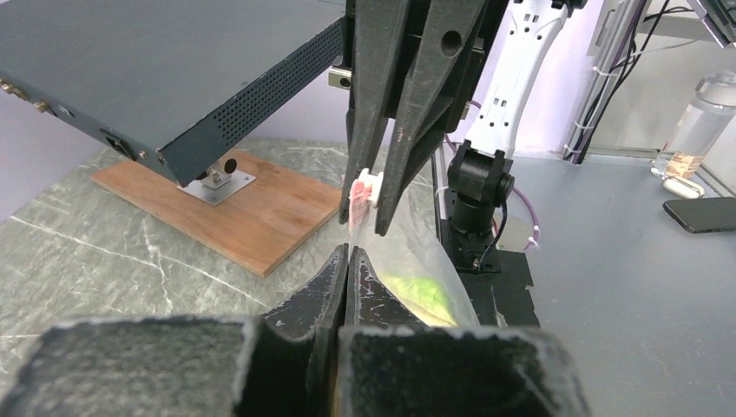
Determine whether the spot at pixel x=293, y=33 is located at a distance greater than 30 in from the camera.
no

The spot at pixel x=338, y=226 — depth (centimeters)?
61 cm

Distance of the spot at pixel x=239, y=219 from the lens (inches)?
24 in

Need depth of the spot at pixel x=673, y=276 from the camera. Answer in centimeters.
54 cm

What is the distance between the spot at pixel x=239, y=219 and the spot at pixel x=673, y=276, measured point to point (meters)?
0.66 m

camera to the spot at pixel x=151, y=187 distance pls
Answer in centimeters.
67 cm

